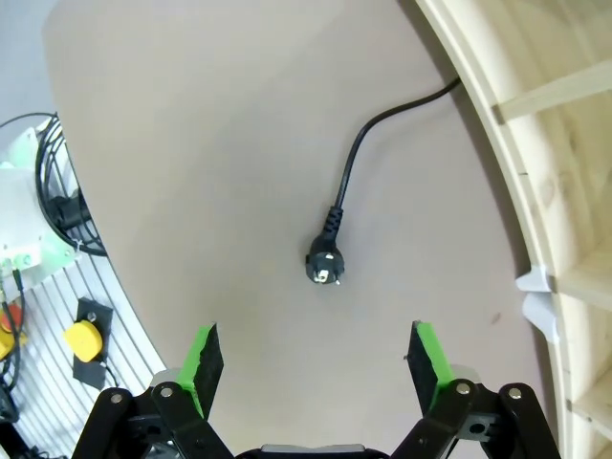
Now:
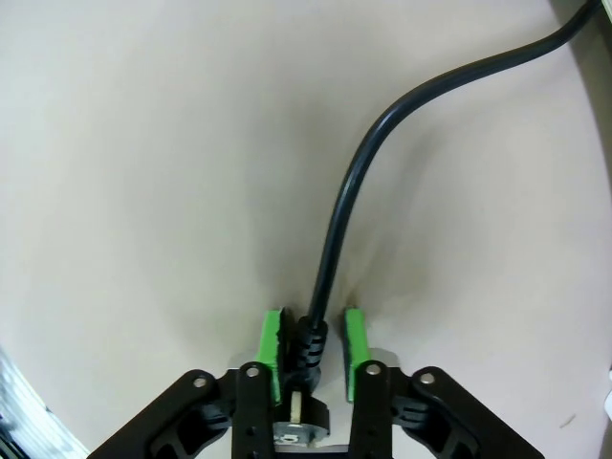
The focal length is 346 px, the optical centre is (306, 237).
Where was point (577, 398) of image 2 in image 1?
[494, 295]
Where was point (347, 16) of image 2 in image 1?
[351, 88]
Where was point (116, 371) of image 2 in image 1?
[213, 258]
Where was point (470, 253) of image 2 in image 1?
[404, 188]
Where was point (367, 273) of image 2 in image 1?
[358, 194]
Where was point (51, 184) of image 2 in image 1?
[201, 144]
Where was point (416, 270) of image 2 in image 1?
[380, 194]
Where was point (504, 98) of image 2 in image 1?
[415, 121]
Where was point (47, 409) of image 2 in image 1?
[69, 378]
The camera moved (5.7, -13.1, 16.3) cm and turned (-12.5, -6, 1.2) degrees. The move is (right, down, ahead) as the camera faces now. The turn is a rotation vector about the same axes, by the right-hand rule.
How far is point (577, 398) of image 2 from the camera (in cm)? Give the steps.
Match in image 1: (494, 295)
Lens distortion: too large to triangulate
Depth ≈ 17.6 cm
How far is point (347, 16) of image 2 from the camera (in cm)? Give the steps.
Match in image 1: (351, 88)
Lens distortion: too large to triangulate
Depth ≈ 11.8 cm
